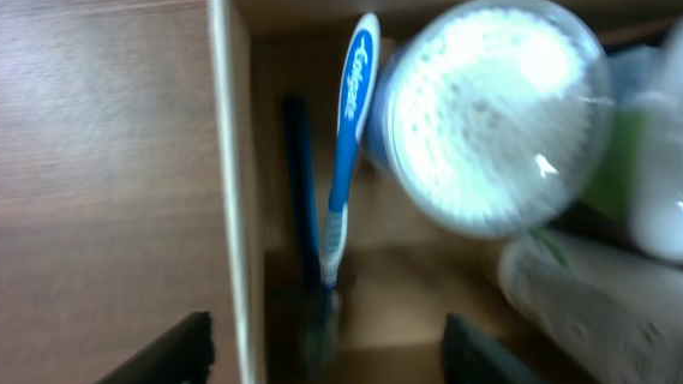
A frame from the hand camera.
(1) What is the distance between the camera and point (x=87, y=295)?
Solution: About 21.2 centimeters
(2) Determine whether point (x=33, y=33) is positioned at a distance of less than 7 centimeters from the camera.
Solution: No
(3) Give the depth of point (x=142, y=147) relative to the camera.
Solution: About 19.9 centimeters
(4) Depth estimate for point (x=583, y=333), please.
Solution: About 15.4 centimeters
(5) So which is further, point (x=97, y=292) or point (x=36, y=22)?
Solution: Point (x=97, y=292)
(6) distance camera point (x=280, y=268)
Solution: About 22.2 centimeters
